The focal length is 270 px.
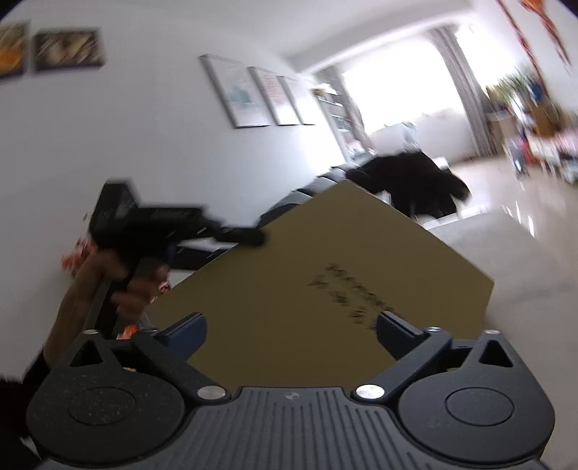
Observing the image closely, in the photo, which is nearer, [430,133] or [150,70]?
[150,70]

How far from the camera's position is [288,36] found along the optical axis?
8.958 feet

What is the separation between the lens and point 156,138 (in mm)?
1195

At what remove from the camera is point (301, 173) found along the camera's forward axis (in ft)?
8.221

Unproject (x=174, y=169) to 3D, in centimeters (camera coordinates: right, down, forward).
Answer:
(-59.5, -41.5, 126.6)

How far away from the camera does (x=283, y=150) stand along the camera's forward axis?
231.3cm

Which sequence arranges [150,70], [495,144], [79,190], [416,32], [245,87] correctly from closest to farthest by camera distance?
[79,190] → [150,70] → [245,87] → [416,32] → [495,144]

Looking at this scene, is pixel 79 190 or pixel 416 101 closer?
pixel 79 190

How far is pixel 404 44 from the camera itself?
3377 mm

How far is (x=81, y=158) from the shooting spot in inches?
32.92

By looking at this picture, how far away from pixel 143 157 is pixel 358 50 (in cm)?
392.3

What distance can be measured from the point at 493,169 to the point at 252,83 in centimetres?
346.4

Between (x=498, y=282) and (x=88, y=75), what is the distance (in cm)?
169.5

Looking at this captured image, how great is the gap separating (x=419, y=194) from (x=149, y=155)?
4.106 ft

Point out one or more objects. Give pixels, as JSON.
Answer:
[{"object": "lid", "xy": [325, 275]}]

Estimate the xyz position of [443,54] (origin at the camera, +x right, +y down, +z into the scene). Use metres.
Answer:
(2.523, -3.213, 3.057)

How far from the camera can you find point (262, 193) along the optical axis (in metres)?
1.871

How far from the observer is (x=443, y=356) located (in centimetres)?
7.4
